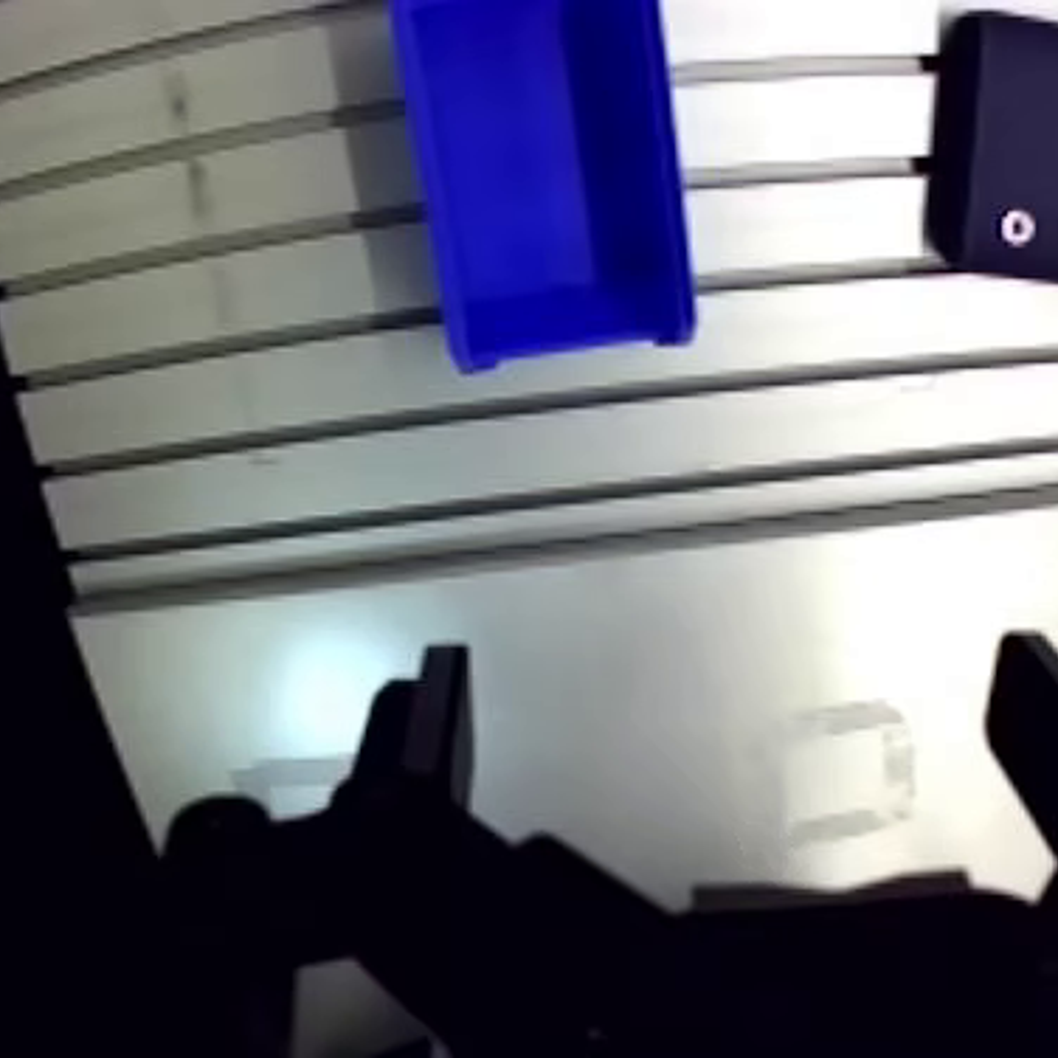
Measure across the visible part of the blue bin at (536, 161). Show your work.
Physical size ≈ 10.2 cm
Edges: (419, 187), (676, 154)
Size in pixels = √((676 - 419)² + (187 - 154)²) = 259 px
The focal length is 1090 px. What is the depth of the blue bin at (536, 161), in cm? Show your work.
Depth = focal length × physical size / size in pixels = 1090 × 10.2 / 259 = 42.9 cm
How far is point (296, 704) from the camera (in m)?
0.575
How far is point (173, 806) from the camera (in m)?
0.606
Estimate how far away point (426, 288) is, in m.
0.495
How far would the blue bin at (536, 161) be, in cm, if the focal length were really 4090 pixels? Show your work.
Depth = focal length × physical size / size in pixels = 4090 × 10.2 / 259 = 161.1 cm
